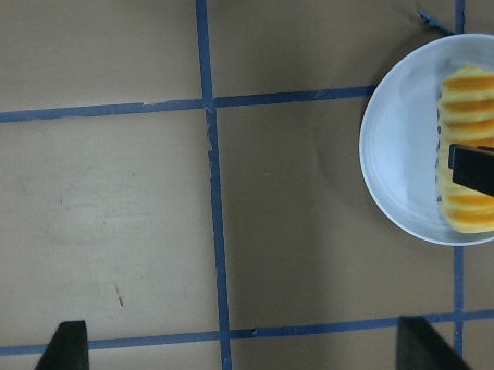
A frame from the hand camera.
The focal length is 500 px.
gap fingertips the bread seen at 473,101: 37.9 centimeters.
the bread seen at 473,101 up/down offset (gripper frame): Up 6.5 centimeters.
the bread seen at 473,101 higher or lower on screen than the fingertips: Higher.
